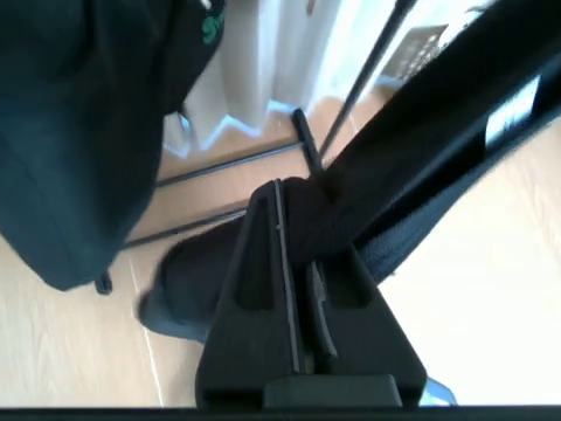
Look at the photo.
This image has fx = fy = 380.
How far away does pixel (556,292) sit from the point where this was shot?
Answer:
Approx. 1267mm
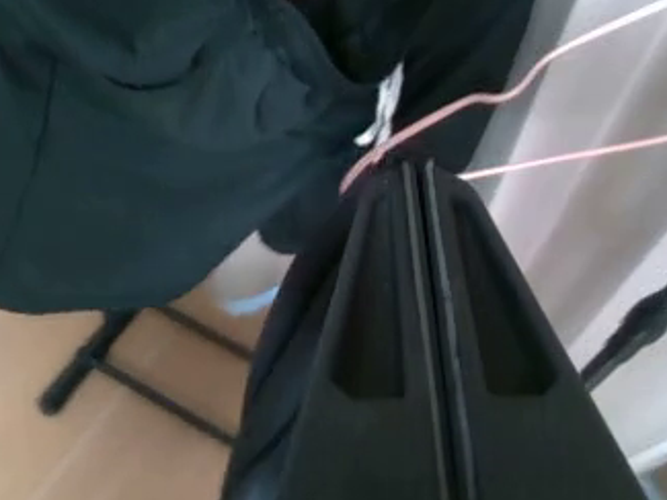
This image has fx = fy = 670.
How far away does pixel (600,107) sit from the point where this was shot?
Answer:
Approx. 704mm
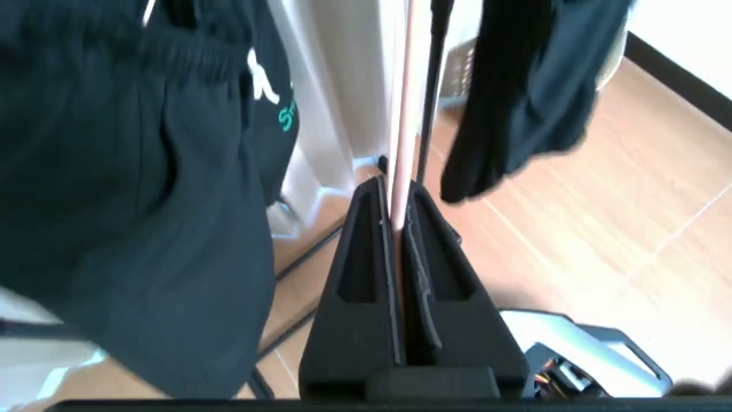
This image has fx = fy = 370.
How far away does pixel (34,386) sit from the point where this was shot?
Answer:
Approx. 1096mm
